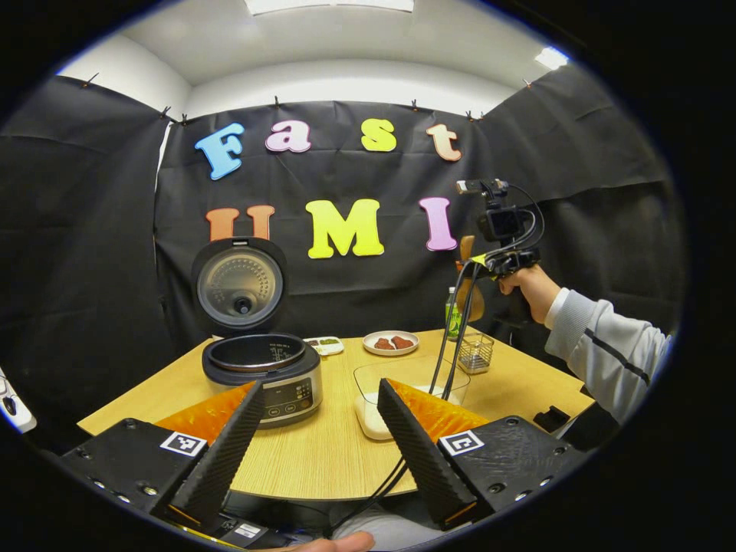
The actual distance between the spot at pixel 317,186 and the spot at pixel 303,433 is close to 40 inches.
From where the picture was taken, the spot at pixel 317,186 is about 39 inches away.
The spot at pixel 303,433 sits 13 inches from the camera.
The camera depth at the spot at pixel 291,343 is 20 inches.
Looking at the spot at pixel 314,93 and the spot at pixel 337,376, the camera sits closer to the spot at pixel 337,376.
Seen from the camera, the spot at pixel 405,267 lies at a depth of 43 inches.
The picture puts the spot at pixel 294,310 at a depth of 39 inches.
